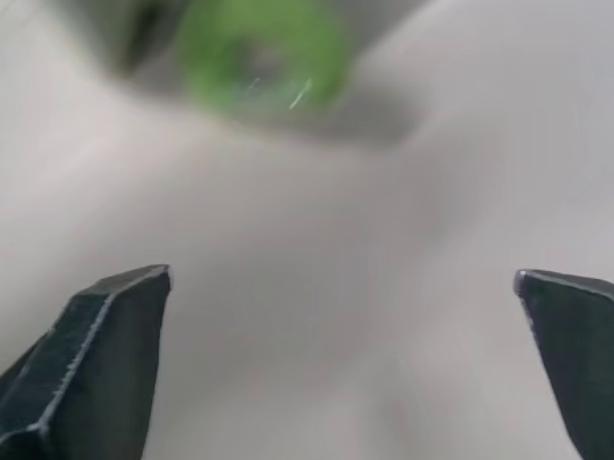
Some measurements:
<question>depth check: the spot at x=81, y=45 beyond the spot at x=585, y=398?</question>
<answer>yes</answer>
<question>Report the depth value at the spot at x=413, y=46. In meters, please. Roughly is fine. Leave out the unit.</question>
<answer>0.21</answer>
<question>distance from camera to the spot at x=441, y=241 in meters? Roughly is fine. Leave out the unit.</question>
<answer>0.17</answer>
